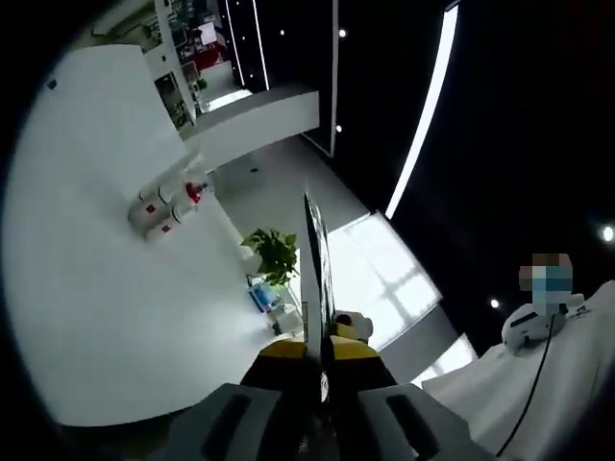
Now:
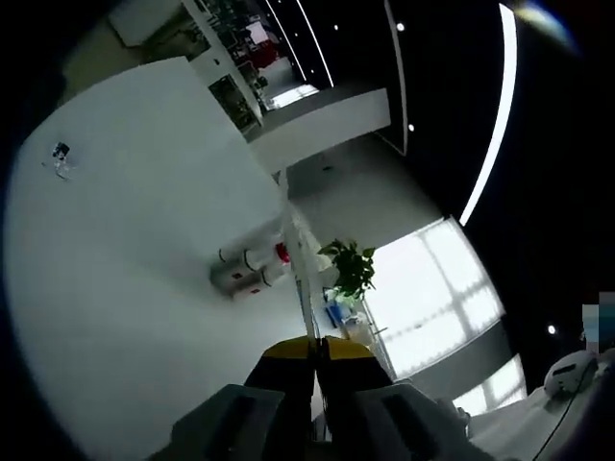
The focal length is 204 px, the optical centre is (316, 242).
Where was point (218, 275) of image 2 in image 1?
[135, 212]
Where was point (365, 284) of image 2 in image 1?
[289, 271]
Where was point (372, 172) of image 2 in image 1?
[298, 173]
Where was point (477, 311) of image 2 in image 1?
[412, 299]
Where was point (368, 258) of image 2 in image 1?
[291, 246]
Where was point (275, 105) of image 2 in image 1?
[210, 108]
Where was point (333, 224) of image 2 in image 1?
[260, 224]
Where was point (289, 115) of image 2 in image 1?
[223, 116]
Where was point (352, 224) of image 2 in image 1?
[278, 223]
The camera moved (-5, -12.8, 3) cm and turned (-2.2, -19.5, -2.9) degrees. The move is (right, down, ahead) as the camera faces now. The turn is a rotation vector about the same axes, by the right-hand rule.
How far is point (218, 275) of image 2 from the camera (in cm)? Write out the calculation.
In image 1: (135, 212)
Lens distortion: too large to triangulate
Depth by eye ≈ 29.3 cm
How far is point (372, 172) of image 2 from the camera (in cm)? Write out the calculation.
In image 1: (298, 173)
Lens distortion: small
Corrected for the turn = (298, 173) rotated by (2.2, 19.5, 2.9) degrees = (373, 163)
Parallax in y = 163 − 172 = -9 px, too small to triangulate
Depth by eye ≈ 312.6 cm
